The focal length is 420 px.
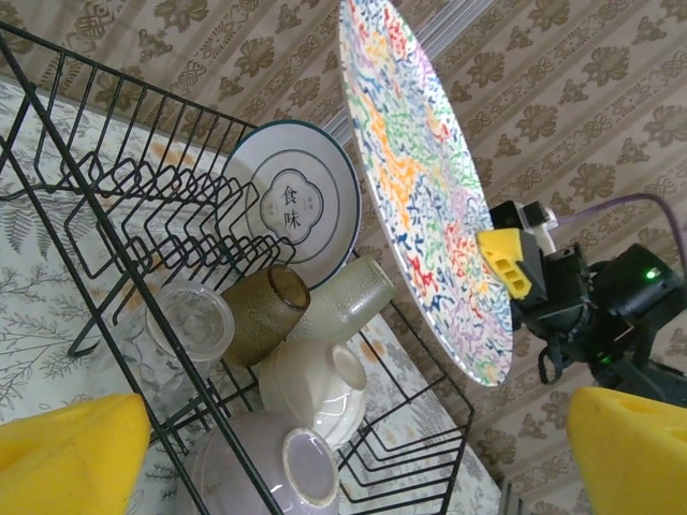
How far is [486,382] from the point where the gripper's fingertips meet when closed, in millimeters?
152

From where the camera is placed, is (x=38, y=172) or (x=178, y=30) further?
(x=178, y=30)

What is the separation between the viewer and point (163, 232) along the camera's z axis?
1.495 ft

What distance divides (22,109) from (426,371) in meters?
0.723

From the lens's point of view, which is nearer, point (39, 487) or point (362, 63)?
point (39, 487)

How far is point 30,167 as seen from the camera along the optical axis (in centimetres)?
37.1

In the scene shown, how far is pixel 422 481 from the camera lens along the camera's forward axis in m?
0.531

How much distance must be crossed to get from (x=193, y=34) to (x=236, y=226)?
25.8cm

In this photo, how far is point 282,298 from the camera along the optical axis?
1.146ft

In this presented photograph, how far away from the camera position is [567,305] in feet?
1.116

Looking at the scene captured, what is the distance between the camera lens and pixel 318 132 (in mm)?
455

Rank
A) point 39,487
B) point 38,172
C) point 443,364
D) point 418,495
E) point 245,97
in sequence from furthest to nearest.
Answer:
point 443,364 → point 245,97 → point 418,495 → point 38,172 → point 39,487

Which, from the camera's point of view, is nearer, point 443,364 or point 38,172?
point 38,172

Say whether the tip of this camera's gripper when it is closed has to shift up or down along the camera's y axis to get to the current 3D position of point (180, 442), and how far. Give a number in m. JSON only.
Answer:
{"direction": "down", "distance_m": 0.094}

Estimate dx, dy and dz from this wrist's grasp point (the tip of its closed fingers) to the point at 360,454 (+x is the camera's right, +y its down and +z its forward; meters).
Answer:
(0.013, 0.187, 0.375)

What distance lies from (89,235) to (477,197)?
0.348 meters

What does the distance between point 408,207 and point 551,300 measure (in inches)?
7.98

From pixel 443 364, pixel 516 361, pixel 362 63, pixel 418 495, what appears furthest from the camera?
pixel 443 364

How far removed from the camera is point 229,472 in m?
0.251

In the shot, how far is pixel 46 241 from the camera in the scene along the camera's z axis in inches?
13.21

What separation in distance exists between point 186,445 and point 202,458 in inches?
2.38

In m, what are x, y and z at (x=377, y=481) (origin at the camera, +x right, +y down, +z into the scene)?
(0.033, 0.245, 0.455)

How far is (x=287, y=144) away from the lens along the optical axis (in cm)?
48.2

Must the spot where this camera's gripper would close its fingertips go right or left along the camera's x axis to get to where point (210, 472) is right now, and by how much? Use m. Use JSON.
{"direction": "left", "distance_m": 0.085}

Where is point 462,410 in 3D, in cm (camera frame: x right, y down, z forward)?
(21.4, 28.4, 77.6)

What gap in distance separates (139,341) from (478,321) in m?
0.210

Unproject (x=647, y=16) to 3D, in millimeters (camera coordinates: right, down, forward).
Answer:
(485, -389, 668)
